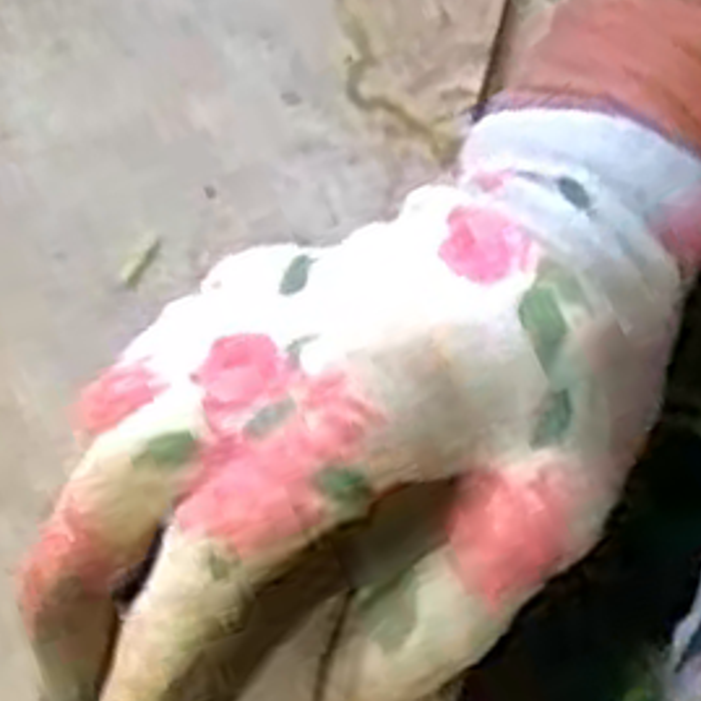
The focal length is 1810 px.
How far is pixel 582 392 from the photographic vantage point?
345mm

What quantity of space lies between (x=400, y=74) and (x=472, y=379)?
0.14 m

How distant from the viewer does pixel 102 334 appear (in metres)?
0.41

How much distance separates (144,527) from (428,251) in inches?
3.01

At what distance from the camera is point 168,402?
0.35 m

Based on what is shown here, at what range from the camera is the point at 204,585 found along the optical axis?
0.33m

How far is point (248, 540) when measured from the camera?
1.076 feet

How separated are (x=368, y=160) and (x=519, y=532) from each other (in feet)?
0.42

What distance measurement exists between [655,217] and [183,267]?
0.12 metres

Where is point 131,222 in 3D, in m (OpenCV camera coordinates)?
(-0.053, -0.031, 0.434)

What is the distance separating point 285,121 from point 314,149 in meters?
0.01

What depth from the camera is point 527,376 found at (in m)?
0.34

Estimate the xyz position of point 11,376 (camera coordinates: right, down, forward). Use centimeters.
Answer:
(-7.7, 0.6, 40.9)

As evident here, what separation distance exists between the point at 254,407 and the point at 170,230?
10.7 cm

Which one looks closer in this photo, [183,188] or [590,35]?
[590,35]

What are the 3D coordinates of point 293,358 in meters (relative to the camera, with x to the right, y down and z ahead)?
(-0.011, 0.001, 0.333)

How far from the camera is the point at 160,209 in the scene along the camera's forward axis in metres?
0.43

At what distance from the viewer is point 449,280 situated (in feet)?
1.14

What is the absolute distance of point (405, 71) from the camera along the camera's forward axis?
18.04 inches
